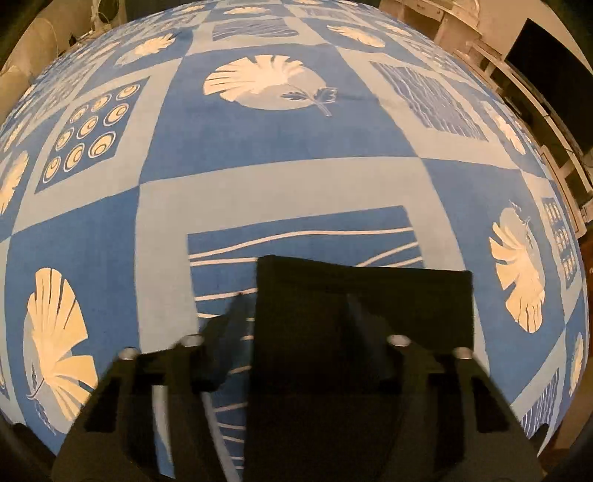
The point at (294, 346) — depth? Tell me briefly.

Estimated at 3.5 inches.

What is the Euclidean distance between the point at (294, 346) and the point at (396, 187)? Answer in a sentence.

I'd say 4.2 inches.

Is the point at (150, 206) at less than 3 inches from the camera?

no

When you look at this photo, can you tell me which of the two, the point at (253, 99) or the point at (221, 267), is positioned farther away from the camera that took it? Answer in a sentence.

My answer is the point at (253, 99).

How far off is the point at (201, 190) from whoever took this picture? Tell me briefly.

About 4.6 inches from the camera.

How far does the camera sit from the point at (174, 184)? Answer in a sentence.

It's about 4.6 inches away.

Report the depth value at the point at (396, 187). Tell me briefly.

5.1 inches from the camera.

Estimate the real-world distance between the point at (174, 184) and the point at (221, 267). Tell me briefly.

Estimated: 2.3 inches.

